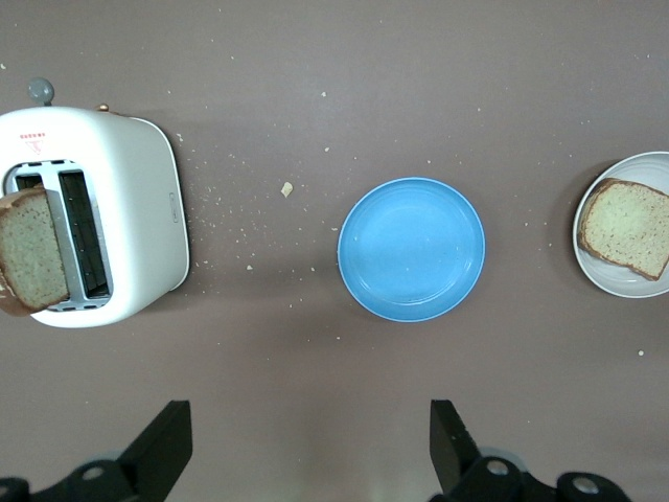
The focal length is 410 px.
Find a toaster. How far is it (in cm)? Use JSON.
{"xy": [102, 164], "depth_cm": 38.7}
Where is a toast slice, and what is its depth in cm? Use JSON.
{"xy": [623, 225], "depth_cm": 54.0}
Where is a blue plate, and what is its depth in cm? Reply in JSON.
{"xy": [412, 240], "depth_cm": 56.0}
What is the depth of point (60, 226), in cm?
40.0
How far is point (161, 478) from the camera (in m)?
0.125
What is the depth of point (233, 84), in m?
0.522
